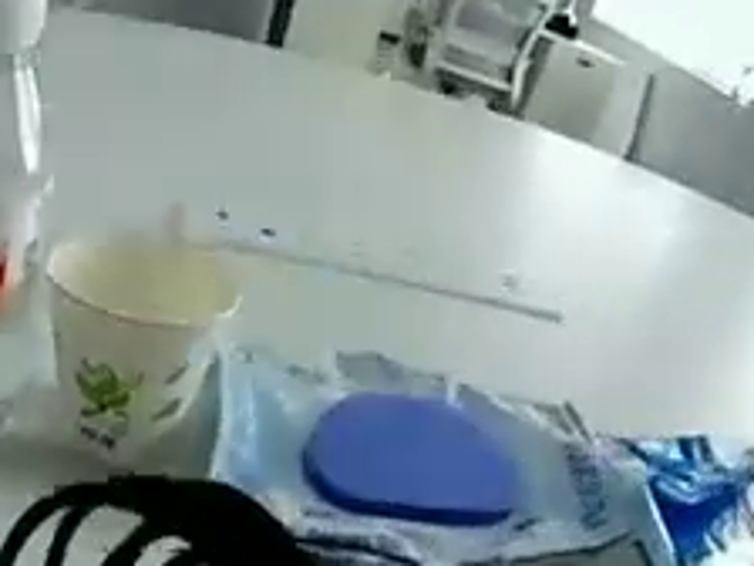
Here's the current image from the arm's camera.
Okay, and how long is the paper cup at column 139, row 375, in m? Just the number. 0.084
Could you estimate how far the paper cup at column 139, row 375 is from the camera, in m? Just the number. 0.249
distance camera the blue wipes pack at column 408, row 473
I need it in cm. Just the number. 32.1
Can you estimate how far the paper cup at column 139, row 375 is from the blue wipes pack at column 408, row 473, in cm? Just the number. 13.3
